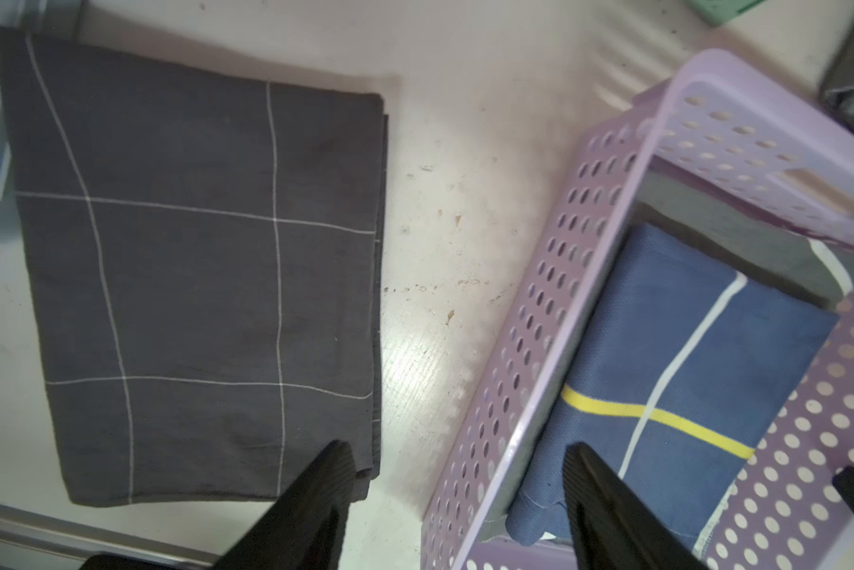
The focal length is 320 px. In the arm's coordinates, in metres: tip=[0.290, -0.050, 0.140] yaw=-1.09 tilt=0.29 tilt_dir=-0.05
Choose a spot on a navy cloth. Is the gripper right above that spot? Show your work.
Navy cloth: pixel (732, 384)
Spot straight below the gripper: (427, 317)
Error right in the picture ≈ 0.202 m
Error up in the picture ≈ -0.042 m
Picture right, in the arm's axes = (cos(yaw), sin(yaw)) = (cos(-1.09), sin(-1.09)) = (0.462, -0.887)
Picture up, in the arm's axes = (-sin(yaw), cos(yaw)) = (0.887, 0.462)
Move = error right × picture right + error up × picture up = 0.202 × (0.462, -0.887) + (-0.042) × (0.887, 0.462) = (0.056, -0.199) m
Goal = tip + move = (0.290, -0.050) + (0.056, -0.199) = (0.346, -0.249) m
Distance to move = √(0.056² + (-0.199)²) = 0.207 m
Lined up (within 0.02 m)? 0.207 ≥ 0.02, so no
